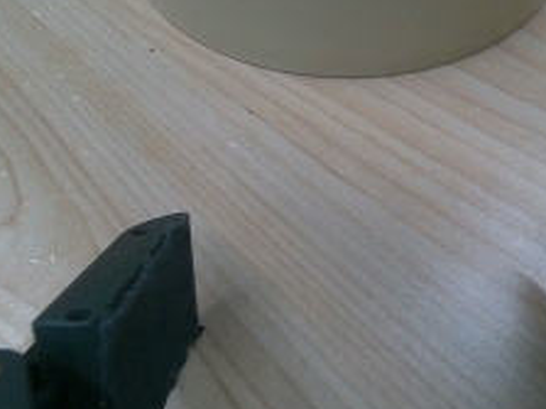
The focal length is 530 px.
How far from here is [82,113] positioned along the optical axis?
0.14 meters

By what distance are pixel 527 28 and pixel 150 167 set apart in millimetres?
106

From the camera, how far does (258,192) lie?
120 millimetres

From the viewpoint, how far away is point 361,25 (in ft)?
0.39

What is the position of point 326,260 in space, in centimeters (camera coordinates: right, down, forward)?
(1.2, 1.2, 11.1)

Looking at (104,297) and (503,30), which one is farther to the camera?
(503,30)

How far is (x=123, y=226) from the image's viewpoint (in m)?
0.12

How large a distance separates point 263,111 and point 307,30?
0.072 ft

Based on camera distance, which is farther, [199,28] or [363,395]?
[199,28]

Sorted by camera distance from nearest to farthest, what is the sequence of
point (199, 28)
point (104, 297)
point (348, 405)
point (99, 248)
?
1. point (104, 297)
2. point (348, 405)
3. point (99, 248)
4. point (199, 28)

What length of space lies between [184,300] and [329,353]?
0.03 metres

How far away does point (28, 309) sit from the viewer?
112 mm

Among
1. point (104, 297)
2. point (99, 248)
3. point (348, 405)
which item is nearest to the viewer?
point (104, 297)

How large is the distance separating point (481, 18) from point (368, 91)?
0.03m

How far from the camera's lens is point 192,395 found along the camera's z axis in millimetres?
100

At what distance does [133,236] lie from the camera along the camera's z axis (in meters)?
0.09

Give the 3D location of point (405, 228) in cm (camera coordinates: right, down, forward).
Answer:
(2.9, 0.5, 11.2)

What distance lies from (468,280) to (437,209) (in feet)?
0.06

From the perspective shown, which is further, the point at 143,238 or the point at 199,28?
the point at 199,28

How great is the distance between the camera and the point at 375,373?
0.10m

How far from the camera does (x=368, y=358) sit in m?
0.10

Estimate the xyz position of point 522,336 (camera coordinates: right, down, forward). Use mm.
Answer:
(49, 26, 98)

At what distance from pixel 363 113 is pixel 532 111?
0.136 ft
